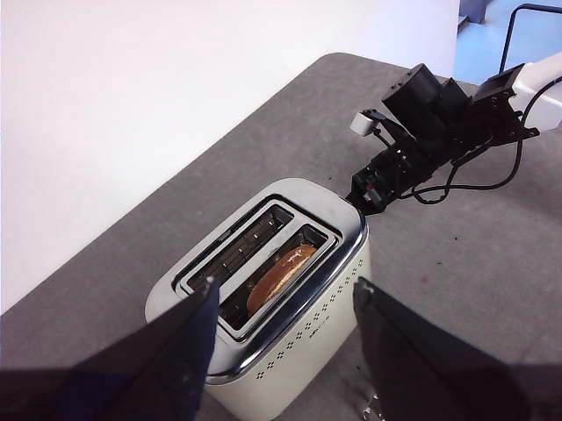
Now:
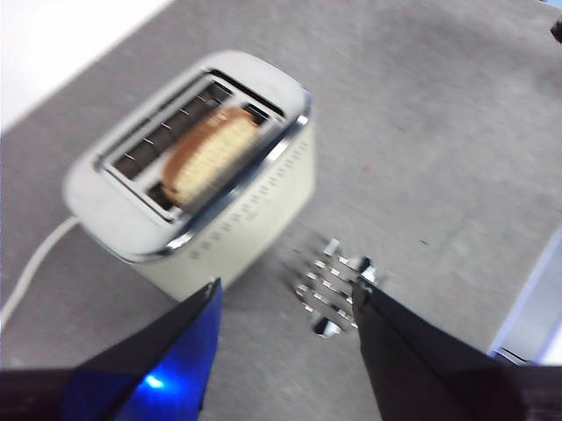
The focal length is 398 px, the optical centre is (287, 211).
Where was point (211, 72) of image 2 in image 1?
[274, 197]
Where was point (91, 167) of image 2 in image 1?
[171, 287]
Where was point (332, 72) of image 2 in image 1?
hidden
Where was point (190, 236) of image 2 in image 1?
[255, 354]
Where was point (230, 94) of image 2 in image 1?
[291, 216]
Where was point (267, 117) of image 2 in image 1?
[325, 237]
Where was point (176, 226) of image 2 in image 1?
[244, 345]
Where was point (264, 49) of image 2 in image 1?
[318, 167]
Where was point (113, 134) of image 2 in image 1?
[189, 255]
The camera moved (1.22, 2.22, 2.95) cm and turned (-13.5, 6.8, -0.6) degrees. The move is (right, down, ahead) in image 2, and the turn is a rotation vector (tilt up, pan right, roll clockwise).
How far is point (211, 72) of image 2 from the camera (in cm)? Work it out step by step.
Match in image 1: (274, 197)
Lens distortion: small
With the camera's turn undone = (274, 197) rotated by (13.5, -6.8, 0.6) degrees = (225, 99)
Disparity in y = 99 - 72 = 27 px
Pixels from centre = 99 - 211 = -112 px
Depth = (focal length · move down - pixels from centre · move ahead) / disparity = (398 · 2.22 - (-112) · 2.95) / 27 = (883.56 - (-330.4)) / 27 = 1213.96 / 27 = 45.0 cm
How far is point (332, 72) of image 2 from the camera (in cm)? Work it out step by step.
Match in image 1: hidden, so can't triangulate
Depth ≈ 66.8 cm
